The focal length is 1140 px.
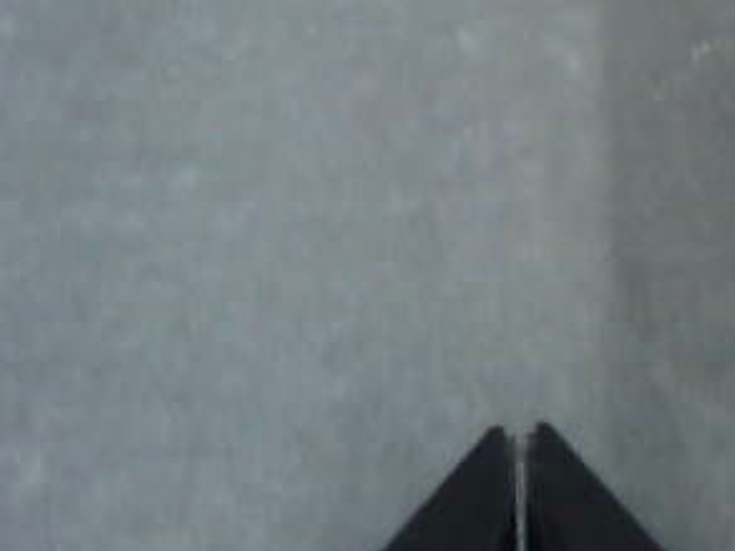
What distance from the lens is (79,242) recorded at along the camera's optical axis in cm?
35.6

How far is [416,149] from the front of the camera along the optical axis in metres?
0.370

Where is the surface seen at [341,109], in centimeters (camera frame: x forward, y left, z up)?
(39.3, 0.9, 5.7)

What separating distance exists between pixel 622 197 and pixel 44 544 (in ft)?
0.591

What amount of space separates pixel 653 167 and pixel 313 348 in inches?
4.76

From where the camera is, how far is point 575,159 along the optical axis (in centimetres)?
35.4

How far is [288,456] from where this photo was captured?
283 mm

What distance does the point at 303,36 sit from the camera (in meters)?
0.431

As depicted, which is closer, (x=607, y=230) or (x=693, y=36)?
(x=607, y=230)

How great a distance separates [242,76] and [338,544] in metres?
0.206

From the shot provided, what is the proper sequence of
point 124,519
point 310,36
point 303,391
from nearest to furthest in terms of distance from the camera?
point 124,519, point 303,391, point 310,36

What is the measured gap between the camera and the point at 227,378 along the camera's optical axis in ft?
1.002

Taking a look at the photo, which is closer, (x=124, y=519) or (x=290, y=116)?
(x=124, y=519)

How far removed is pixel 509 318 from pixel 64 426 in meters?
0.115

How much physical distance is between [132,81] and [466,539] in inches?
13.77

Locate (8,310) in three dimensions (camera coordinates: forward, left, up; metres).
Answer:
(0.337, 0.098, -0.009)

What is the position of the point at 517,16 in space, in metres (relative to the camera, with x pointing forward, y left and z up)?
(0.424, -0.056, 0.098)

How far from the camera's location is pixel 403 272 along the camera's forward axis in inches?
12.84

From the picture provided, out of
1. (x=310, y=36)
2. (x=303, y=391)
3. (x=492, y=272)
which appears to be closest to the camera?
(x=303, y=391)

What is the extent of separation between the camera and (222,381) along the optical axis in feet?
1.001

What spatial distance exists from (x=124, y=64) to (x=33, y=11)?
6.5cm

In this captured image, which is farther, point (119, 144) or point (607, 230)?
point (119, 144)

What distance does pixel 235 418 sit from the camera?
11.60 inches
